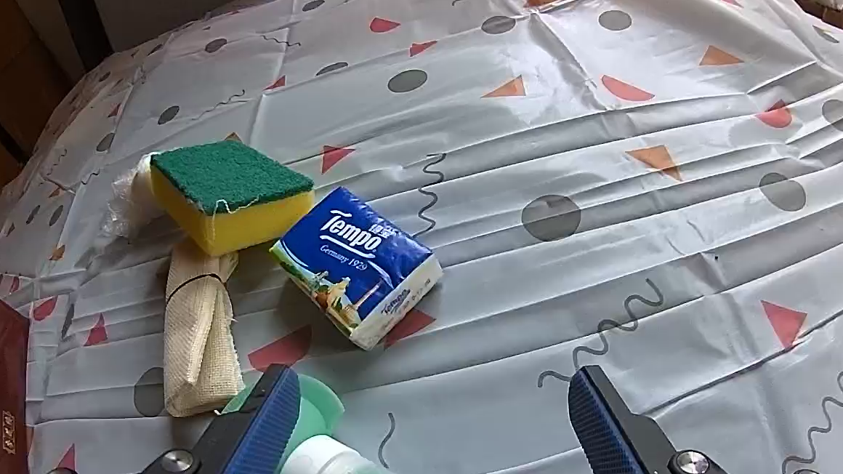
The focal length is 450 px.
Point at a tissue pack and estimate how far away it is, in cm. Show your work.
Location: (359, 272)
Opposite edges: (316, 303), (396, 226)
Size in the image = √((396 − 316)² + (303 − 226)²) = 111 px
Real size ≈ 5.2 cm
Distance from the camera = focal length × real size / size in the image = 450 × 5.2 / 111 = 21.1 cm
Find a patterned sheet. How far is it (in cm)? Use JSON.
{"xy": [690, 121], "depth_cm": 23.9}
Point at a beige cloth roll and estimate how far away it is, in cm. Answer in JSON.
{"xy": [195, 332], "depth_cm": 19.2}
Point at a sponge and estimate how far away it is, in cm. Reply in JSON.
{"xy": [229, 194], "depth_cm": 21.6}
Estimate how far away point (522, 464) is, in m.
0.159
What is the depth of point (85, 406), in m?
0.213
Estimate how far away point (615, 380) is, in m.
0.169
